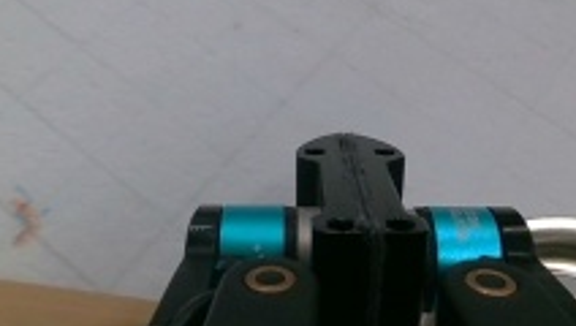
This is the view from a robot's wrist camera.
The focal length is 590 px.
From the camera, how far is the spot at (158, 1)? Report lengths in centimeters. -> Around 15.2 centimeters.
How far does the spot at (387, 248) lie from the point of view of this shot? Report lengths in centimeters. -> Around 7.3 centimeters.
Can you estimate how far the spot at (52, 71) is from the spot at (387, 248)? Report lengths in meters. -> Around 0.100 meters.
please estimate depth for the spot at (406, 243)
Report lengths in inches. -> Around 2.9 inches.
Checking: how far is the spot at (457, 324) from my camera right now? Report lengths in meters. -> Around 0.064 meters.
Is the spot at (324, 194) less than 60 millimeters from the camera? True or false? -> False.
